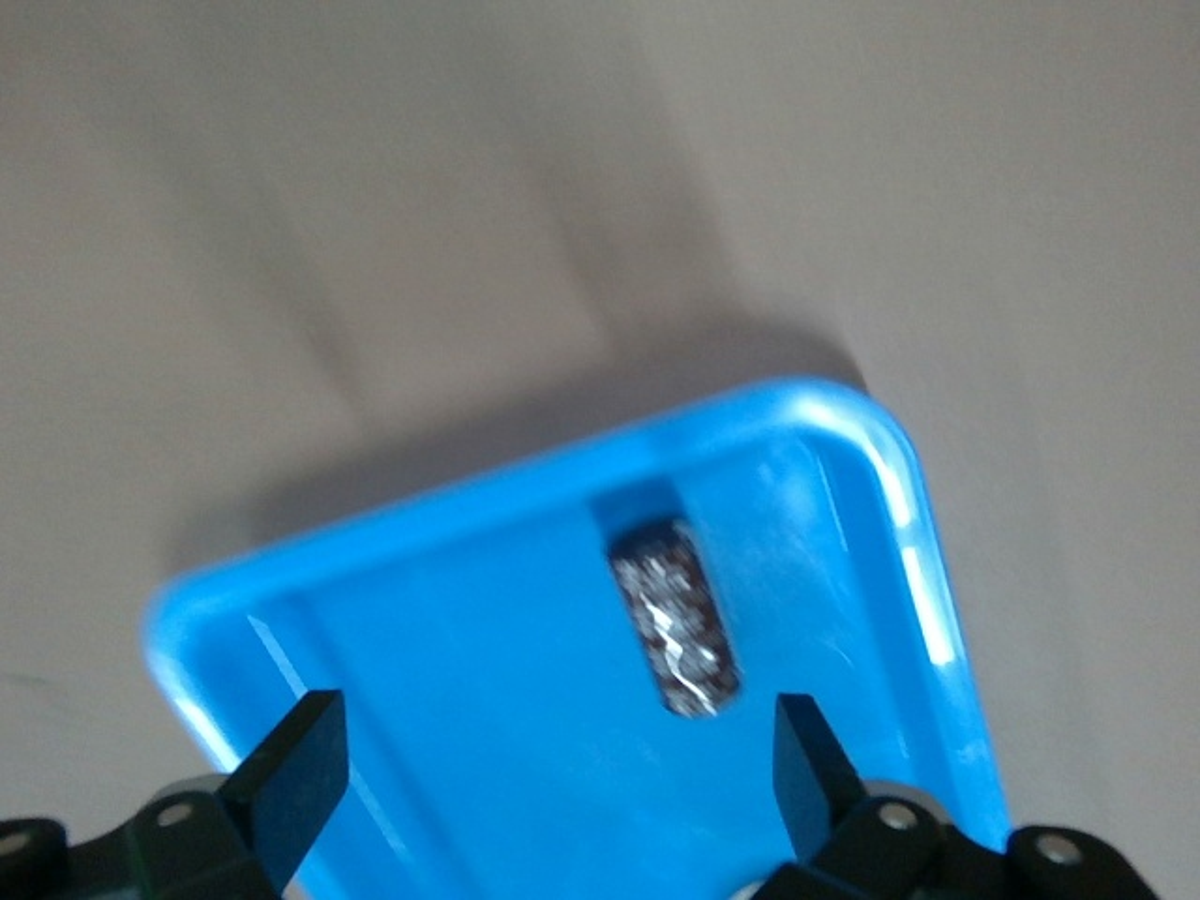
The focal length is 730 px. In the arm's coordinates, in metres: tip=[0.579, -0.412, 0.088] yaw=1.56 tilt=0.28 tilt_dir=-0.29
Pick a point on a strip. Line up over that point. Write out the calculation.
Strip: at (674, 625)
Going straight down, the gripper lands at: (595, 547)
Gap right in the picture ≈ 0.026 m
Gap up in the picture ≈ -0.012 m
Picture right, in the arm's axes = (cos(yaw), sin(yaw)) = (cos(1.56), sin(1.56)) = (0.011, 1.000)
Picture up, in the arm's axes = (-sin(yaw), cos(yaw)) = (-1.000, 0.011)
Move = gap right × picture right + gap up × picture up = 0.026 × (0.011, 1.000) + (-0.012) × (-1.000, 0.011) = (0.012, 0.026) m
Goal = tip + move = (0.579, -0.412) + (0.012, 0.026) = (0.591, -0.386) m
Length of the move = √(0.012² + 0.026²) = 0.029 m
Lined up already (within 0.02 m)? 0.029 ≥ 0.02, so no
